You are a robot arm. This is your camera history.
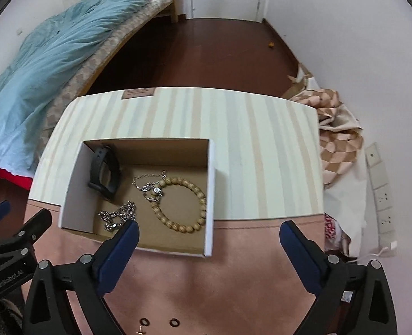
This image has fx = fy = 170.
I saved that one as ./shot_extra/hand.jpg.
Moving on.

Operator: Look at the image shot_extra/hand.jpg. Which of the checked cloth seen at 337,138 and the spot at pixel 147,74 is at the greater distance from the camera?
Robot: the spot at pixel 147,74
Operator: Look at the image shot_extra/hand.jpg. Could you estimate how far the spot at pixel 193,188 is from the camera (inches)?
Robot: 9.2 in
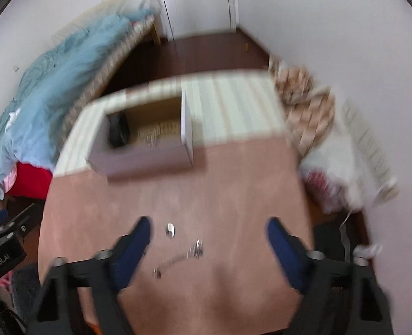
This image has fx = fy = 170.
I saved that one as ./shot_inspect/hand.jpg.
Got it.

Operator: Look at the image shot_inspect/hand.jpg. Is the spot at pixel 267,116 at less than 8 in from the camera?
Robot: no
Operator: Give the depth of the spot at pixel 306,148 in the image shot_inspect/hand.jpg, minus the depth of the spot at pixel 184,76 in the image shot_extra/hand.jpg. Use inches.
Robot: -16.4 in
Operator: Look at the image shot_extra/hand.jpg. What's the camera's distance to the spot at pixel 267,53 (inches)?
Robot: 46.9 in
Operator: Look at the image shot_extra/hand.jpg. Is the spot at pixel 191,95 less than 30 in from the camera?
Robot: yes
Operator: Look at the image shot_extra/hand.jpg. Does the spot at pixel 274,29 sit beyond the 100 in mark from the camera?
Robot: no
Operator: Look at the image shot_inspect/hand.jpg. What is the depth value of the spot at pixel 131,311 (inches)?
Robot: 7.2 in
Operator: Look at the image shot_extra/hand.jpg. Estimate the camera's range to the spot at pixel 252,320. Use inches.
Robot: 6.3 in
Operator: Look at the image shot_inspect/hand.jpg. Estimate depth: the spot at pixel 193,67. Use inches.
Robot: 52.4 in
